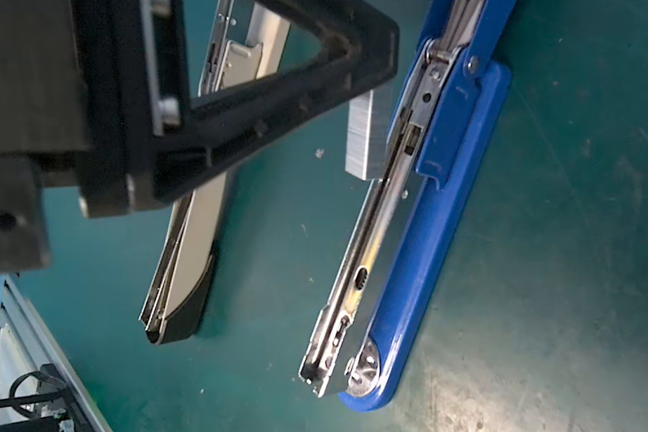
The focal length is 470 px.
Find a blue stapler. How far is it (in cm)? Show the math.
Position in the image: (442, 126)
Edge pixels: (396, 108), (489, 141)
Size in pixels = √((489 − 396)² + (141 − 108)²) = 99 px
True size ≈ 3.8 cm
Distance = focal length × true size / size in pixels = 470 × 3.8 / 99 = 18.0 cm
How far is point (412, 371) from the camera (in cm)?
20.6
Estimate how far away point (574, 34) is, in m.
0.169
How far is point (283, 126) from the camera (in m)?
0.113
